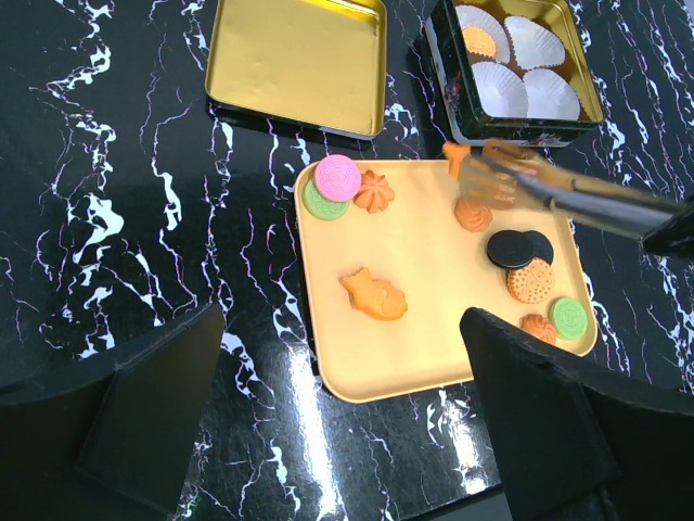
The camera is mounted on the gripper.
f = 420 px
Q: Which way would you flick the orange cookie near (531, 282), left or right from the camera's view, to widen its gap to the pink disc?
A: right
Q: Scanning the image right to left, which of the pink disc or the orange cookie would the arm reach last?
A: the pink disc
